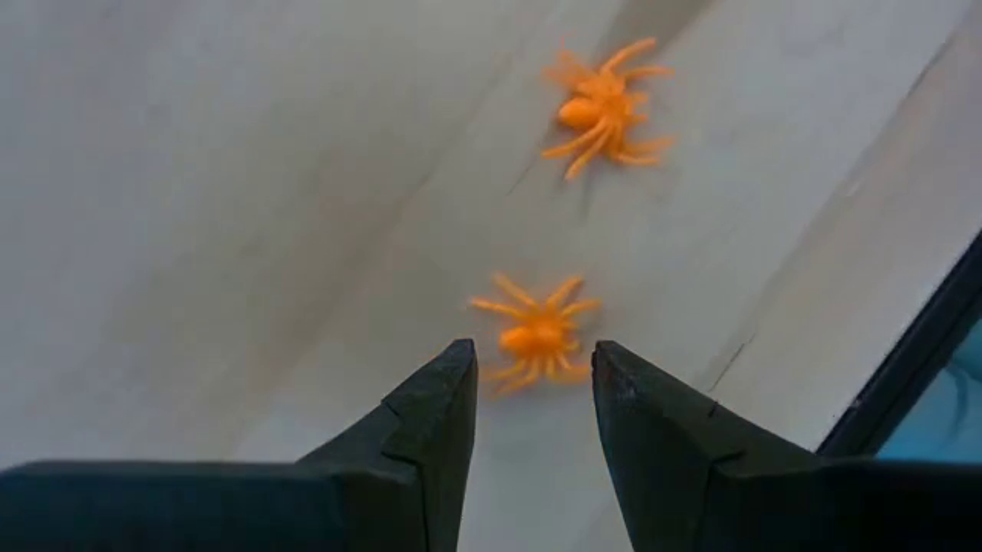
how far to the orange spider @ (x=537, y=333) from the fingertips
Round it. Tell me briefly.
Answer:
Something like 1cm.
